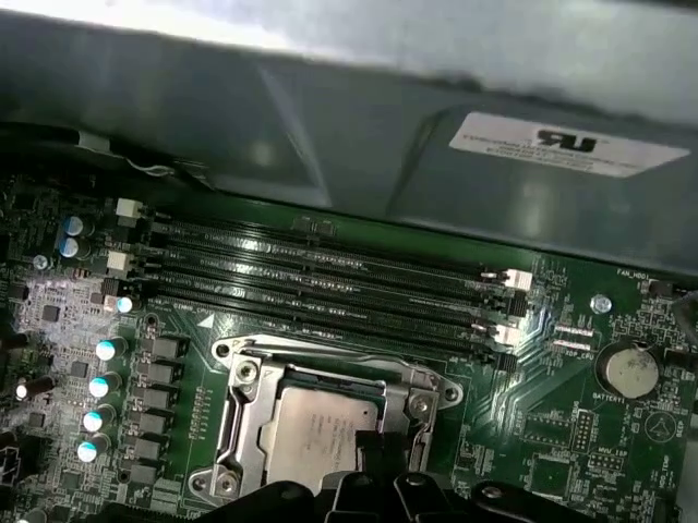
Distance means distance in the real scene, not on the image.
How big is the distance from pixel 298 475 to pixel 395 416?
1.76 inches

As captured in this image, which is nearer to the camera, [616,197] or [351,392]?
[616,197]

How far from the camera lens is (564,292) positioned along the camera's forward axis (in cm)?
17.3

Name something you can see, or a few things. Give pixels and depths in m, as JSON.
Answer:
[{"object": "cpu cover", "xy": [420, 406], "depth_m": 0.169}]

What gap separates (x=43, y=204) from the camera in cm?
18.0

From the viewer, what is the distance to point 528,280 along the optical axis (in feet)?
0.509

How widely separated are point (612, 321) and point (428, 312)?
0.075 metres

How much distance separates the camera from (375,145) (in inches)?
3.23

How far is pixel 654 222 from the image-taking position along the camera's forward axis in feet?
0.321

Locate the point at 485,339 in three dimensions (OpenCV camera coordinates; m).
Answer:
(0.053, 0.028, 0.167)

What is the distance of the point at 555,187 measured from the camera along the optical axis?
0.086 metres

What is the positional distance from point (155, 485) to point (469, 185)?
17.3 centimetres

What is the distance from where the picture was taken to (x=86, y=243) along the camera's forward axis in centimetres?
17.7

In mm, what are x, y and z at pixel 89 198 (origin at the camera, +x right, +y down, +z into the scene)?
(-109, -29, 179)

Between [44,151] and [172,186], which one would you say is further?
[172,186]

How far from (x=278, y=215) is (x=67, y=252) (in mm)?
86

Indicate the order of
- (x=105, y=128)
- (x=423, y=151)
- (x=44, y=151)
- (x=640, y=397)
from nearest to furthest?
(x=423, y=151) < (x=105, y=128) < (x=44, y=151) < (x=640, y=397)

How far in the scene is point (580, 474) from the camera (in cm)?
17.2
